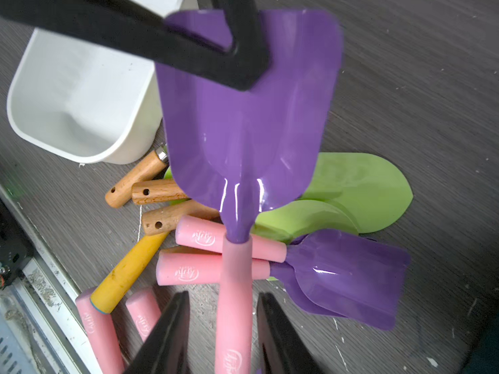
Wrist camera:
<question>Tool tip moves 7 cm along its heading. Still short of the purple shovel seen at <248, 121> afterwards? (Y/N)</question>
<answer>N</answer>
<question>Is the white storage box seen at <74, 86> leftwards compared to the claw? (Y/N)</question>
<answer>Y</answer>
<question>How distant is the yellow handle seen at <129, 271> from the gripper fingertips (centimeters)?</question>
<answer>15.9</answer>
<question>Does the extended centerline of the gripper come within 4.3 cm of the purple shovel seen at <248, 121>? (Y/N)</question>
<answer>N</answer>
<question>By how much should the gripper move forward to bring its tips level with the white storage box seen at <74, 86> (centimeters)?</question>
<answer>25.7</answer>
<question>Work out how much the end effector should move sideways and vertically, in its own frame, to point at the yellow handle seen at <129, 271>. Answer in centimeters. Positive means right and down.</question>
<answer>-9.5, 8.7</answer>
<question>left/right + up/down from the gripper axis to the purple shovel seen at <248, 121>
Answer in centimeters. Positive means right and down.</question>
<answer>0.8, -6.3</answer>
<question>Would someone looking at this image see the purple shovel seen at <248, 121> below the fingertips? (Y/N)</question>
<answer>N</answer>
